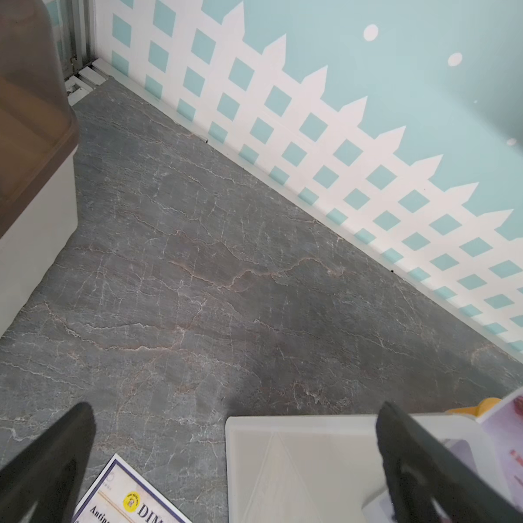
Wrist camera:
Before grasping the paper located at [120, 500], should you move the gripper right? True or false?
Answer: False.
Would the gripper still be short of the paper located at [120, 500] after advancing 16 cm in the direction it points? True or false?
Answer: False.
Which vertical way does the arm shift, in its camera's picture, to aim straight at the paper located at [120, 500]?
Answer: Down.
